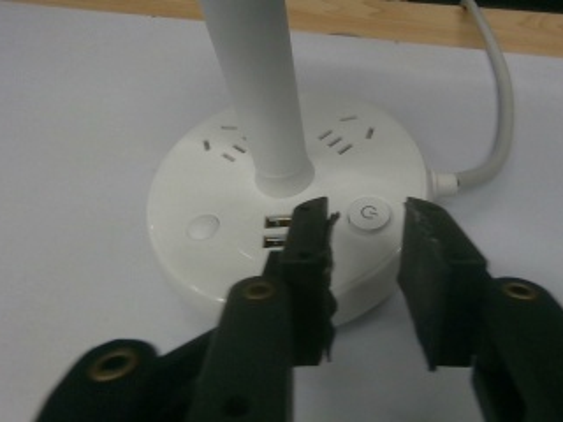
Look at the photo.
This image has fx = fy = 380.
Find the distance between the round power button at [370, 215] and the camera.
a. 121.4 cm b. 29.1 cm c. 59.4 cm d. 14.2 cm
d

How wide should I open the fingers to get around the round power button at [370, 215]?
1.6 cm.

What's the range from the camera to the worktop at [62, 106]?
a. 24.8 cm b. 62.8 cm c. 99.9 cm d. 39.5 cm
a

distance the worktop at [62, 106] and the small plain button at [203, 229]
a. 35.6 cm b. 70.7 cm c. 17.9 cm
c

